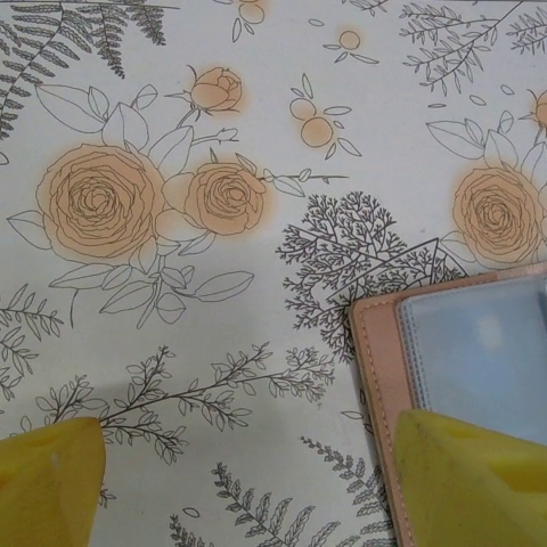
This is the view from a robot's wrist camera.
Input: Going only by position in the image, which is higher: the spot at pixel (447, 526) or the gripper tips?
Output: The gripper tips
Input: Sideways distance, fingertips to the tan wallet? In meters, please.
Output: 0.043 m right
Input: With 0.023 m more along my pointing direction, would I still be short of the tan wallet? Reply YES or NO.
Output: YES
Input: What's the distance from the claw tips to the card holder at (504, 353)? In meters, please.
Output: Roughly 0.104 m
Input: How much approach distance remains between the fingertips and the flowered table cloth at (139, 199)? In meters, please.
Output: Roughly 0.073 m
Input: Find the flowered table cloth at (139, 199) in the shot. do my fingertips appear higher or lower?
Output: Lower
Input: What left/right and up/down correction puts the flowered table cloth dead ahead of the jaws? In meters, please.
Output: 0.036 m left and 0.030 m up
